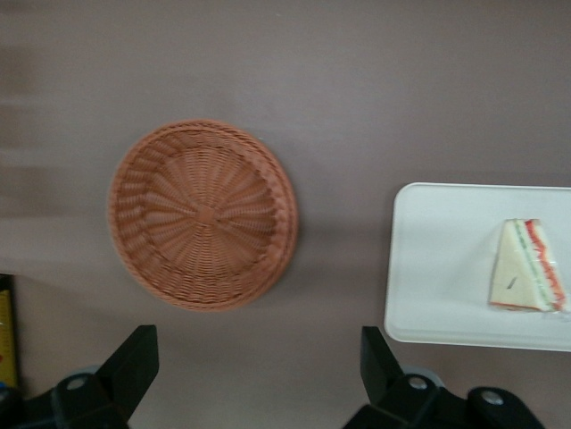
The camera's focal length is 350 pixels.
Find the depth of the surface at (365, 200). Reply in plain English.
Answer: It's roughly 21.7 inches from the lens.
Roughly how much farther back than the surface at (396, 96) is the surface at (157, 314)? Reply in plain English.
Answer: The surface at (157, 314) is farther by 3.7 inches.
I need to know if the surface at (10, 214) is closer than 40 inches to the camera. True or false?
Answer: True
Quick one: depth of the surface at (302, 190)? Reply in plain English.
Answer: It's about 21.8 inches away.
